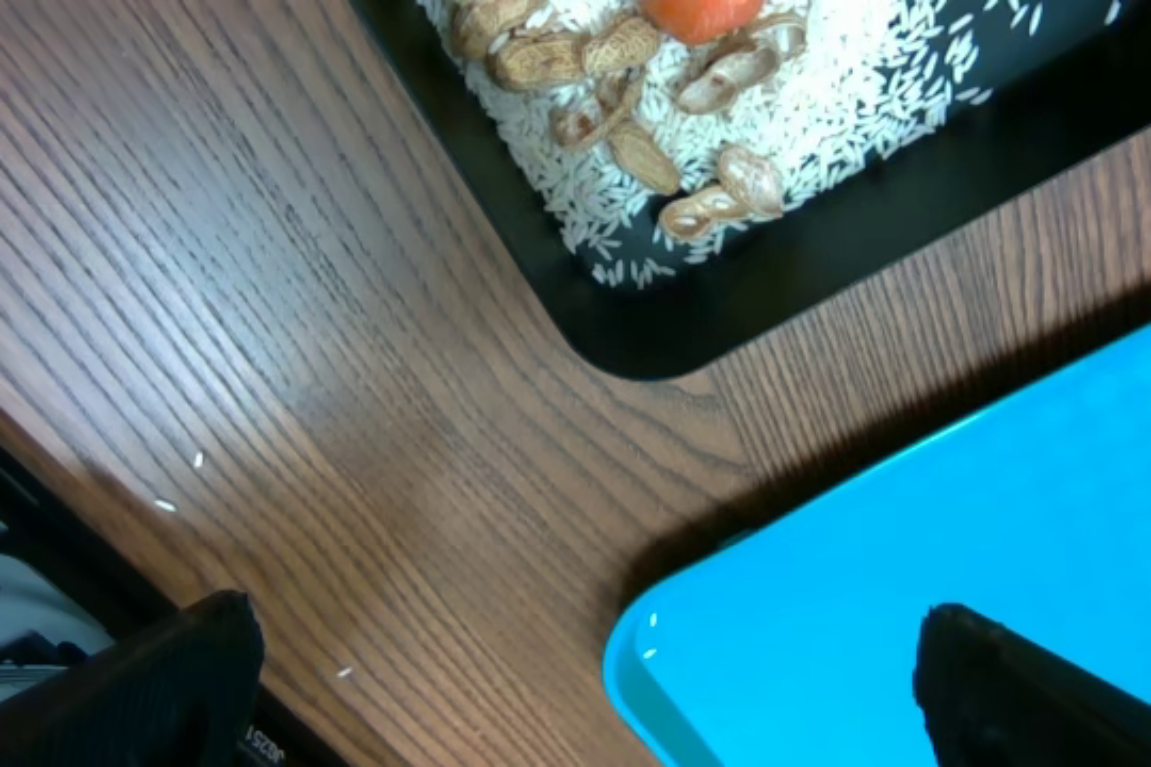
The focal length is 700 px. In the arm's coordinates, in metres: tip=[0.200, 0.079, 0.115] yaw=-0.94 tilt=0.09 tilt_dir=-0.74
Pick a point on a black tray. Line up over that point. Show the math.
Black tray: at (1096, 84)
Where the gripper would land: (552, 324)
Offset right in the image ≈ 0.135 m
Offset up in the image ≈ 0.068 m
Image right, in the arm's axes = (cos(yaw), sin(yaw)) = (cos(-0.94), sin(-0.94)) = (0.590, -0.808)
Image up, in the arm's axes = (-sin(yaw), cos(yaw)) = (0.808, 0.590)
Move = offset right × image right + offset up × image up = 0.135 × (0.590, -0.808) + 0.068 × (0.808, 0.590) = (0.135, -0.069) m
New position = tip + move = (0.200, 0.079) + (0.135, -0.069) = (0.335, 0.010) m
Distance to move = √(0.135² + (-0.069)²) = 0.152 m
Lined up before moving (within 0.02 m)? 0.152 ≥ 0.02, so no
